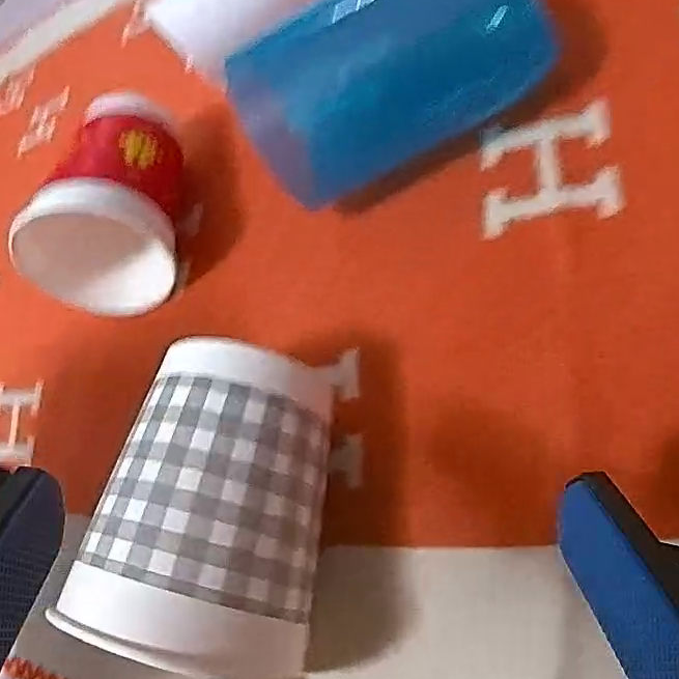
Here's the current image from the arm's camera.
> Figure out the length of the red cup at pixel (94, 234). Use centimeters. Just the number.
9.4
